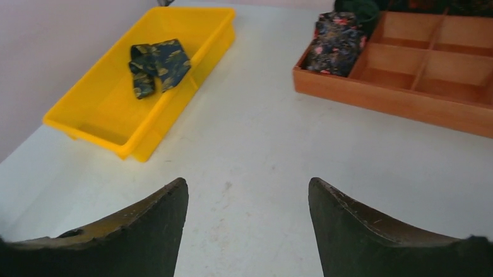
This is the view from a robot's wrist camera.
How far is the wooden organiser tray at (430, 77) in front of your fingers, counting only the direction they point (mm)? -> About 263 mm along the axis.
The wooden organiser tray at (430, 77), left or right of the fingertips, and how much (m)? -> Roughly 0.28 m to the right for the wooden organiser tray at (430, 77).
